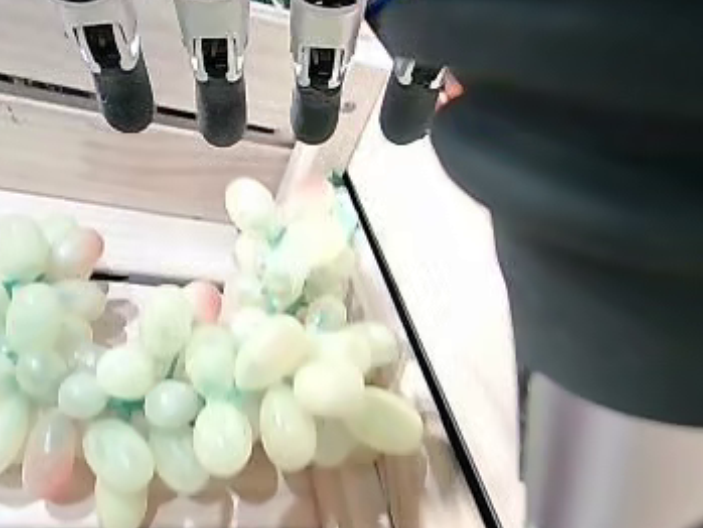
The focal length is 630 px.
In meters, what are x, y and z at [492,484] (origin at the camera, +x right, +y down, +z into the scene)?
(0.050, 0.080, 0.236)

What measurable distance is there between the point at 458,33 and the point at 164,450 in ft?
0.709

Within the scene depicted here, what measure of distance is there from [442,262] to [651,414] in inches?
9.07

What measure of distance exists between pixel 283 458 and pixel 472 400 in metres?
0.079

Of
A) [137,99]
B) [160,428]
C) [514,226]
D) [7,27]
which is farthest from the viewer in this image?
[7,27]

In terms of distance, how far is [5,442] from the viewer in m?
0.226

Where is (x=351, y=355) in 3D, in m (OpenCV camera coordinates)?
(0.000, 0.036, 0.248)

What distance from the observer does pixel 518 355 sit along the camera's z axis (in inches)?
2.96

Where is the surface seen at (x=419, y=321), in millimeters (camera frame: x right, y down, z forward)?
(31, 27, 296)

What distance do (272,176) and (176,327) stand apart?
0.623 ft

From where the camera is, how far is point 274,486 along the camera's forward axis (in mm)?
254

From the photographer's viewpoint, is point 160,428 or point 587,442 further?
point 160,428

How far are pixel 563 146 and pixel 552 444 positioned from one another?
3.6 centimetres

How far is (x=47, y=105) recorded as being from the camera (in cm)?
34.7

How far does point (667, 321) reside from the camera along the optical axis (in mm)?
60

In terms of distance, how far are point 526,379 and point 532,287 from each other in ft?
0.047

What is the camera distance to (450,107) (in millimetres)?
67

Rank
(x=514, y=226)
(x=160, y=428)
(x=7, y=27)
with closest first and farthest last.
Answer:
(x=514, y=226), (x=160, y=428), (x=7, y=27)

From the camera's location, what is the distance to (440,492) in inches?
9.83

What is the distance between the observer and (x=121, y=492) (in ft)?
0.743

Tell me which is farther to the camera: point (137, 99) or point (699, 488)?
point (137, 99)

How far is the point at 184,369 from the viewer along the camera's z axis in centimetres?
23.8

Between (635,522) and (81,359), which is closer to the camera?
(635,522)
